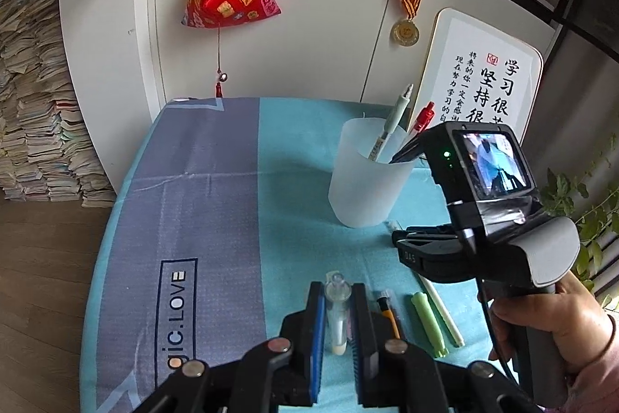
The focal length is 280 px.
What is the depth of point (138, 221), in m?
0.245
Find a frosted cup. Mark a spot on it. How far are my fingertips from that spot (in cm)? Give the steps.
Where the fingertips would meet: at (341, 294), depth ≈ 13.1 cm
Frosted cup: at (363, 187), depth ≈ 25.1 cm
Forward = object depth - fingertip depth = 25.1 - 13.1 = 12.0 cm
Right of the fingertips ≈ 2.0 cm
Down from the fingertips ≈ -6.5 cm
Distance = √(forward² + right² + down²) = √(12.0² + 2.0² + (-6.5)²) = 13.8 cm
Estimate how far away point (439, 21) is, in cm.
30.7
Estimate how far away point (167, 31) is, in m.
0.428
